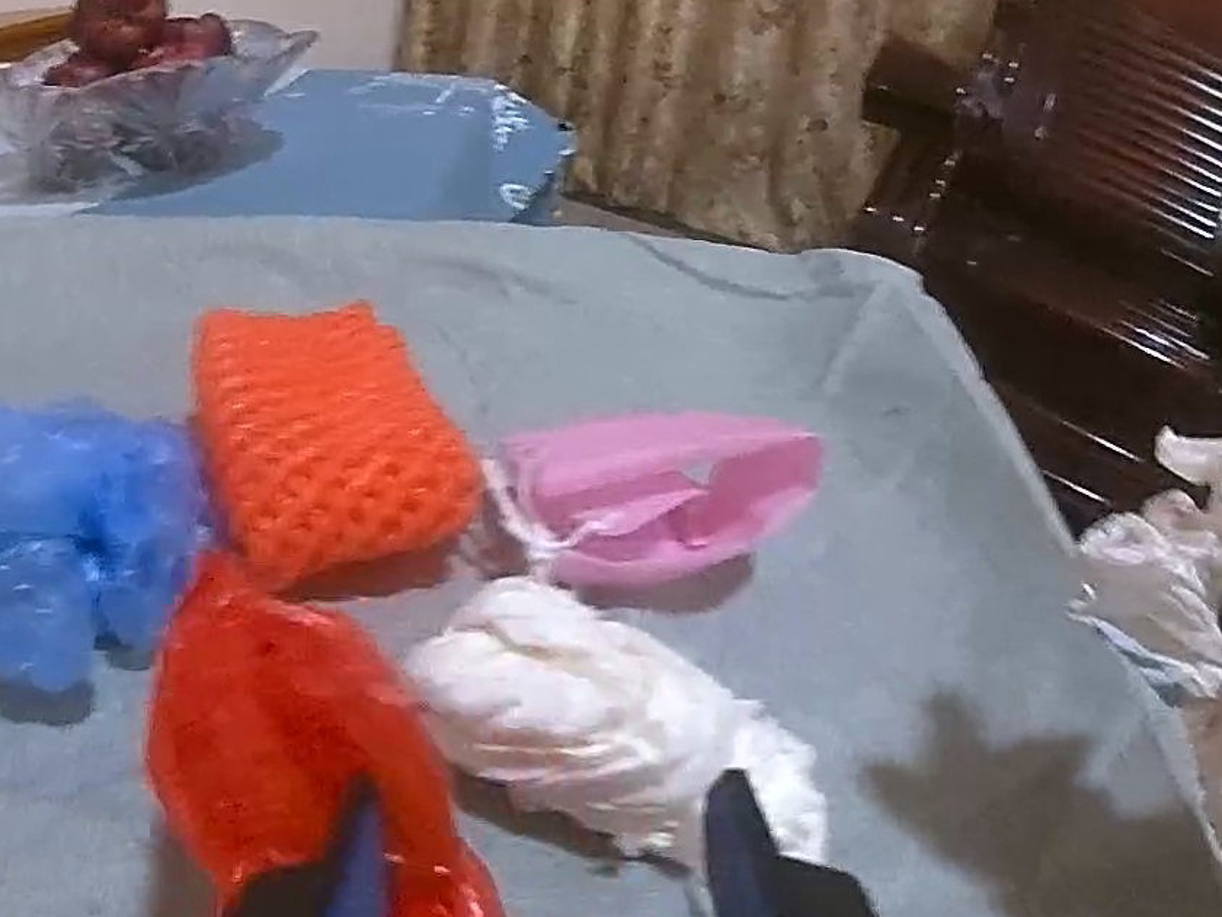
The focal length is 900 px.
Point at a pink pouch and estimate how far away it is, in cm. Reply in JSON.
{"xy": [664, 501], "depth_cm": 22.9}
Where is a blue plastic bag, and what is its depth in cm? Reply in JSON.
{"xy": [38, 530], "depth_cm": 17.5}
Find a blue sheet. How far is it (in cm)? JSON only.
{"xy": [402, 152], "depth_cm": 59.5}
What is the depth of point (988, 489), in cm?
26.6
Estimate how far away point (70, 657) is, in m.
0.175
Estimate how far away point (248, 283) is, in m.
0.358
